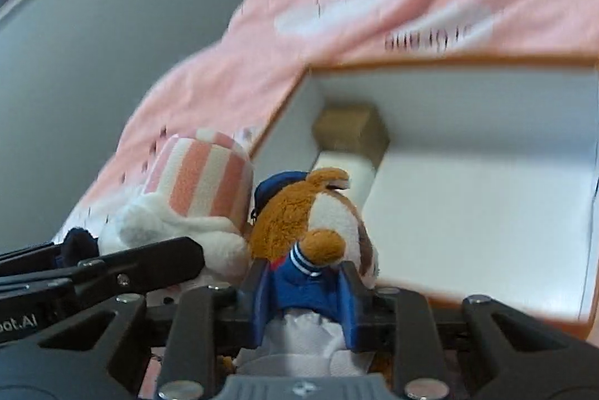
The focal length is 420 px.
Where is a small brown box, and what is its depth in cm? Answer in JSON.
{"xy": [344, 128], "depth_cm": 42.5}
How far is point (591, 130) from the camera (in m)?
0.319
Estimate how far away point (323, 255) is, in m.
0.117
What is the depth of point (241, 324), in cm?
8.9
